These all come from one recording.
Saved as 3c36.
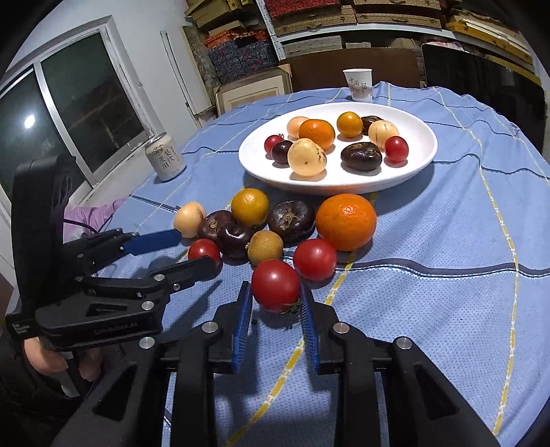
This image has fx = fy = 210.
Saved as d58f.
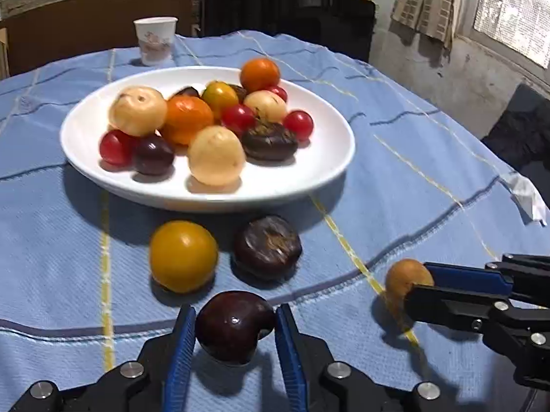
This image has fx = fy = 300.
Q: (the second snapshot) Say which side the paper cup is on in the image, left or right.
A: left
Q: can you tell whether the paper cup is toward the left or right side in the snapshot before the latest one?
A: right
